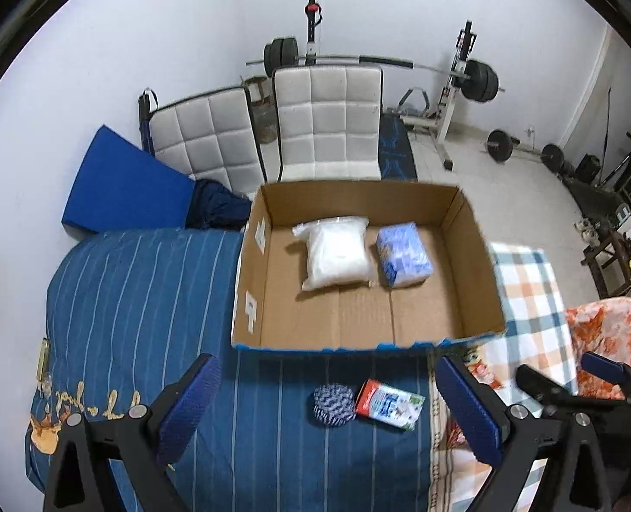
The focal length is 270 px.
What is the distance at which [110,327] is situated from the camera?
45.0cm

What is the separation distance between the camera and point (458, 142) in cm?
205.6

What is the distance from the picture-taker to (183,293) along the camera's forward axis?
49.4 cm

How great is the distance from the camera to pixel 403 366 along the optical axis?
1.200 ft

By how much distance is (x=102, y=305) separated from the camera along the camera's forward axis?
46.8 centimetres

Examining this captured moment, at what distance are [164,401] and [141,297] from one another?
1.767 ft

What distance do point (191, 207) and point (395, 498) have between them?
107.6 cm

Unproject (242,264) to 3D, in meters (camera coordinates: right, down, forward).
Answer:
(-0.109, 0.011, 0.381)

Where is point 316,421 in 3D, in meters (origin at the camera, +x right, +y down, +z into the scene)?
(0.000, 0.243, 0.334)

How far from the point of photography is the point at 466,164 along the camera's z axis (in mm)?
1877

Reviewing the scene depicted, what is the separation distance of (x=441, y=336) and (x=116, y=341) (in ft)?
2.150

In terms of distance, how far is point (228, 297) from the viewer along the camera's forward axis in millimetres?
470

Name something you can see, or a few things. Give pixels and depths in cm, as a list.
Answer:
- bed (131, 296): 48.9 cm
- cardboard box (476, 253): 36.0 cm
- small carton (390, 404): 32.2 cm
- knitted ball (332, 404): 32.9 cm
- white bag (338, 253): 42.5 cm
- blue pack (405, 255): 42.5 cm

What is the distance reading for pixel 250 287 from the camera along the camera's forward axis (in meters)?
0.406

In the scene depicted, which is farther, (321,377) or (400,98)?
(400,98)

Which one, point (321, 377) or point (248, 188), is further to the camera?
point (248, 188)

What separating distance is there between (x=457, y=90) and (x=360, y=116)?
127.3 centimetres

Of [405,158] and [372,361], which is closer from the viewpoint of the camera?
[372,361]
